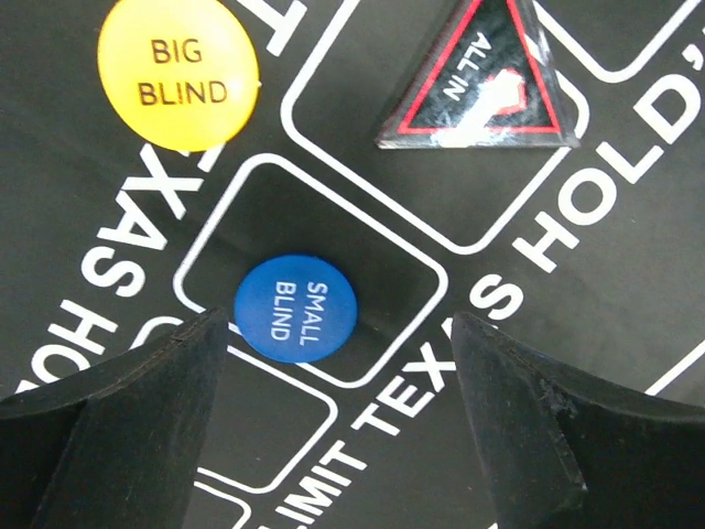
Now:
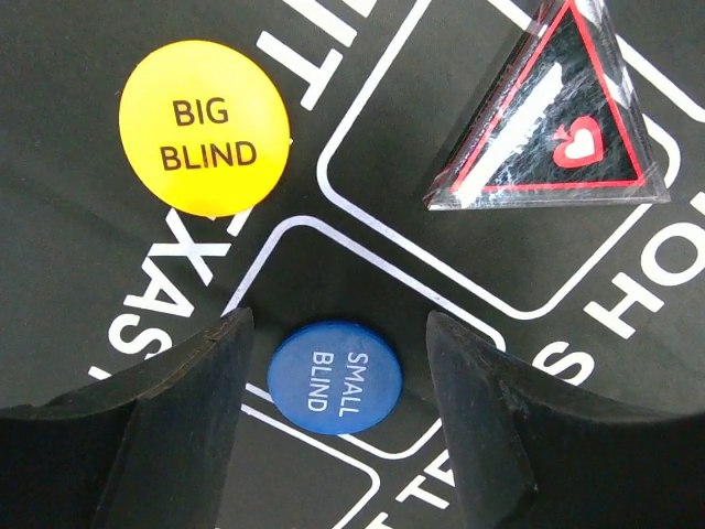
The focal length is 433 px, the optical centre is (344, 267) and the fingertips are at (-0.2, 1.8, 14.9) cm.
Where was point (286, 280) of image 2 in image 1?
[253, 214]
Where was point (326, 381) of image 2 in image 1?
[288, 310]
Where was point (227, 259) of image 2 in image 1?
[199, 194]
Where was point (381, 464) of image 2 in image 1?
[338, 393]
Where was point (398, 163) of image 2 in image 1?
[354, 107]
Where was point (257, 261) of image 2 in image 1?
[226, 196]
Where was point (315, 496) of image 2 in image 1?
[277, 427]
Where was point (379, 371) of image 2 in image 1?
[337, 301]
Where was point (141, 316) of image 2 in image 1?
[115, 249]
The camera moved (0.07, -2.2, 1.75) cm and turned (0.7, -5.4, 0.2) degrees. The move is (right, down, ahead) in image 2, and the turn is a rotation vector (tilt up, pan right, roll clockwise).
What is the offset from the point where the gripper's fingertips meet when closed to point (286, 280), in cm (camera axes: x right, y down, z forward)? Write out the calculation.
Same point in image 1: (253, 214)
Lens distortion: small
Corrected for the turn = (253, 214) rotated by (-0.7, 5.4, -0.2) degrees = (295, 220)
Parallax in y = 220 − 280 = -60 px
Pixels from centre = 220 − 267 = -47 px
Depth = (focal length × move down − pixels from centre × move ahead) / parallax = (433 × (-2.2) − (-47) × 1.75) / (-60) = (-952.6 − (-82.25)) / (-60) = -870.35 / (-60) = 14.5 cm
Right of the camera = (x − centre x) × depth / focal length = (286 − 344) × 14.5 / 433 = -1.9 cm
Down from the camera = (y − centre y) × depth / focal length = (280 − 267) × 14.5 / 433 = 0.4 cm
Offset = (right, down, depth) − fingertips = (-1.9, 0.4, 14.5) − (-0.2, 1.8, 14.9) = (-1.7, -1.4, -0.4) cm
Would the fingertips close on that exact spot? maybe
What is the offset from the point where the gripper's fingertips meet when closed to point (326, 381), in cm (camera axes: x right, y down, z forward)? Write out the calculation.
Same point in image 1: (288, 310)
Lens distortion: small
Corrected for the turn = (288, 310) rotated by (-0.7, 5.4, -0.2) degrees = (329, 315)
Parallax in y = 315 − 381 = -66 px
Pixels from centre = 315 − 267 = 48 px
Depth = (focal length × move down − pixels from centre × move ahead) / parallax = (433 × (-2.2) − 48 × 1.75) / (-66) = (-952.6 − 84) / (-66) = -1036.6 / (-66) = 15.7 cm
Right of the camera = (x − centre x) × depth / focal length = (326 − 344) × 15.7 / 433 = -0.7 cm
Down from the camera = (y − centre y) × depth / focal length = (381 − 267) × 15.7 / 433 = 4.1 cm
Offset = (right, down, depth) − fingertips = (-0.7, 4.1, 15.7) − (-0.2, 1.8, 14.9) = (-0.5, 2.3, 0.8) cm
Would the fingertips close on that exact spot? no
